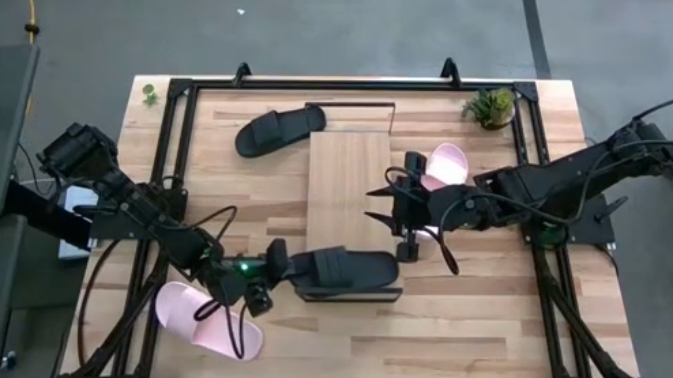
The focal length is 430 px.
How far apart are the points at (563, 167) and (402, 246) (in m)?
0.266
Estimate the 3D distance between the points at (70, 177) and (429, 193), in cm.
56.5
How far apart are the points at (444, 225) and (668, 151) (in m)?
0.361
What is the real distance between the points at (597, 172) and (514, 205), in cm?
13.2
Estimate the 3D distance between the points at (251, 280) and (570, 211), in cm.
64.2
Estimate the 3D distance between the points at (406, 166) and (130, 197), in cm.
44.6
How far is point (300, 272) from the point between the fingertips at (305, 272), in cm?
2.0
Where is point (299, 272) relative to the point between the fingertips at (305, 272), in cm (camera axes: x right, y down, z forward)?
-1.2, -0.5, -2.0
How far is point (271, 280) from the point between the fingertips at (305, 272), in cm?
7.2
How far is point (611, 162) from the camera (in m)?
0.625
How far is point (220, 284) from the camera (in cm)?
72.3
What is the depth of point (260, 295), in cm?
78.6
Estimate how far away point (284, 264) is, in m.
0.785
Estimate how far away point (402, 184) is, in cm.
71.5
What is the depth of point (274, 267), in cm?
78.2
